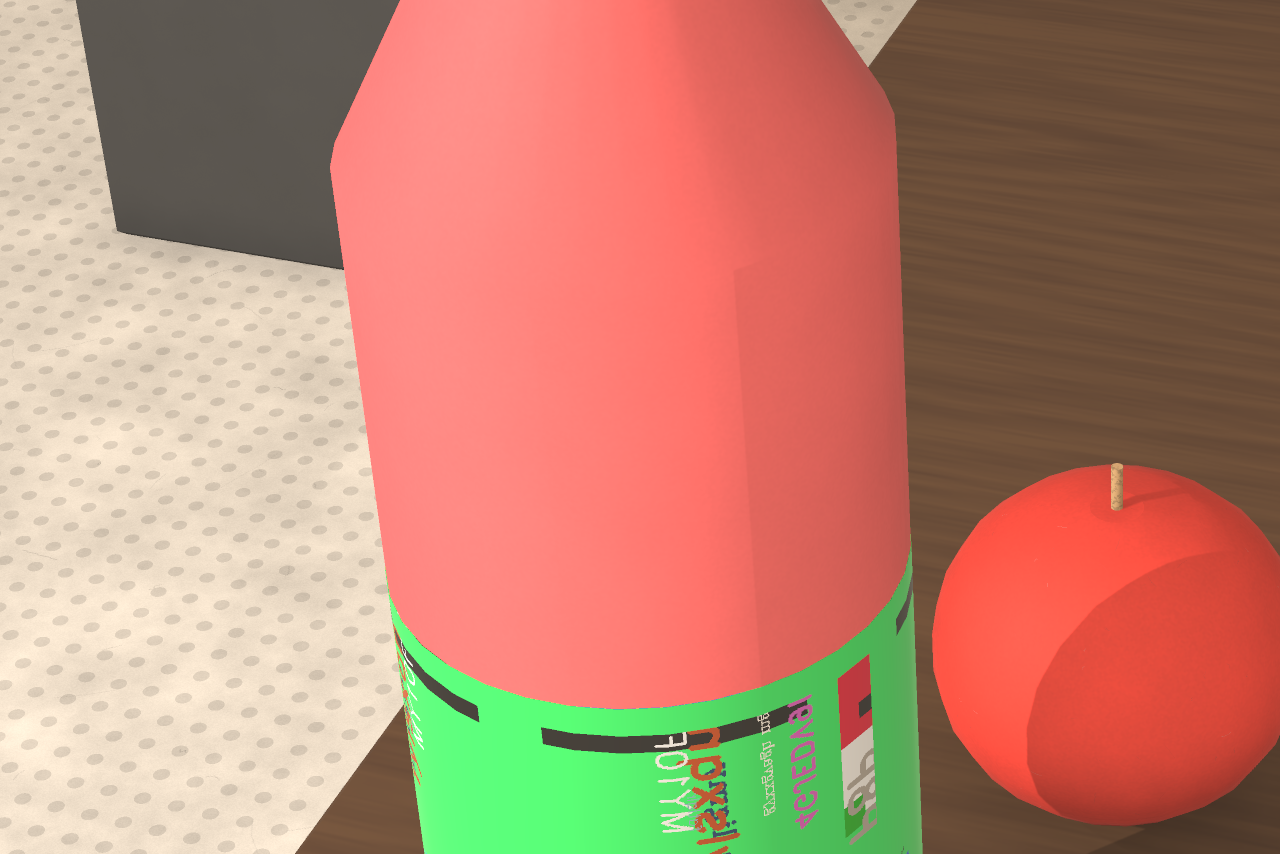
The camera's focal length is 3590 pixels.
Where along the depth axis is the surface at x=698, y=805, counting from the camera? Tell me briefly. Approximately 57.6 cm.
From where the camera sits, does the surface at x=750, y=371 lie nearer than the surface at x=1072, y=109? Yes
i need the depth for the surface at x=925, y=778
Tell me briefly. That's 78.5 cm.
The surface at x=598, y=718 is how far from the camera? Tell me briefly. Roughly 56.6 cm.
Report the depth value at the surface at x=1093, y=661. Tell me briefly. Approximately 72.4 cm.
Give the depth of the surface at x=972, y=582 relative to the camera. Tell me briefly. 74.5 cm.
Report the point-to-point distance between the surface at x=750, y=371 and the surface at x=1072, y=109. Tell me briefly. That's roughly 50.8 cm.
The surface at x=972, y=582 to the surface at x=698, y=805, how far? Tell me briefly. Close to 18.1 cm.
